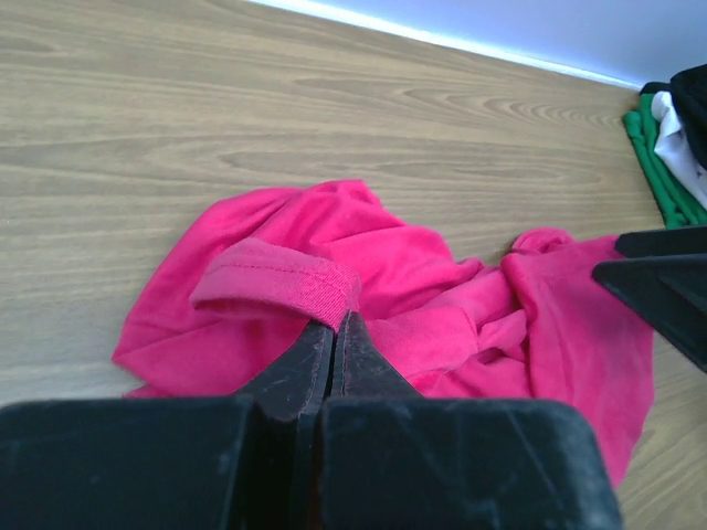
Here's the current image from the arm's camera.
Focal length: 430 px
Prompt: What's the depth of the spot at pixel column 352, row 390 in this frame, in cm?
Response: 7.9cm, roughly.

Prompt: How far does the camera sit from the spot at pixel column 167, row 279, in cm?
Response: It's about 21.7cm away.

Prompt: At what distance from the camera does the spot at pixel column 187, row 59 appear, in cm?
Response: Looks like 28.3cm.

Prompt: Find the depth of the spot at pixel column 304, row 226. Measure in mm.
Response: That's 242mm.

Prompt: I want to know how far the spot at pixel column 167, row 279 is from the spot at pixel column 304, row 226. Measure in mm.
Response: approx 77mm

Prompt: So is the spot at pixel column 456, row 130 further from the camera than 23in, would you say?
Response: no

